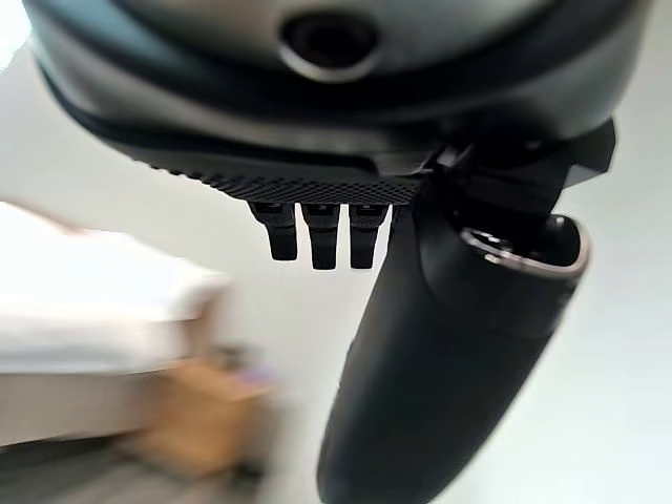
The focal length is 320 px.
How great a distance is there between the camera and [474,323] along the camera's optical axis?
0.265ft

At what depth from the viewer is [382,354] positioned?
0.310 ft

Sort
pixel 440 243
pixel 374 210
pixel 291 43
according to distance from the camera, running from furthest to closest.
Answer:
pixel 374 210 > pixel 440 243 > pixel 291 43

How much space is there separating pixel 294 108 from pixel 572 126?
52 mm

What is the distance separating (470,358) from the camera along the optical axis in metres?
0.09

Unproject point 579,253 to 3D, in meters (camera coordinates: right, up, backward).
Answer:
(0.056, 0.003, -0.078)

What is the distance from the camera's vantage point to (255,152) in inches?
2.46

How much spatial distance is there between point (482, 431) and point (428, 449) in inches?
0.73

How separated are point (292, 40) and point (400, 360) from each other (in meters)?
0.08

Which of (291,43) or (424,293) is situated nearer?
(291,43)

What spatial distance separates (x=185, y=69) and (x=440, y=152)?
4.6cm

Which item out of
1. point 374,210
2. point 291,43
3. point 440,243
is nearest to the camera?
point 291,43

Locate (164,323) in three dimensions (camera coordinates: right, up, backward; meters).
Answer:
(-0.614, -0.196, -1.048)

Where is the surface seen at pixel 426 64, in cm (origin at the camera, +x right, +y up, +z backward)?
(1.2, 3.2, -5.2)

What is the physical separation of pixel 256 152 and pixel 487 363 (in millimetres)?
78

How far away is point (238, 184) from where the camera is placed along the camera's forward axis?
0.07 metres

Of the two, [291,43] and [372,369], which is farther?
[372,369]

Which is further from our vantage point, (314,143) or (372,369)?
(372,369)

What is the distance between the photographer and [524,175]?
0.07m

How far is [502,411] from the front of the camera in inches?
3.90

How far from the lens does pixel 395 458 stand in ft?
0.38

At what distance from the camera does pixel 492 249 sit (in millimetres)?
72

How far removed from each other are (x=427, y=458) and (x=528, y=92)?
0.355ft
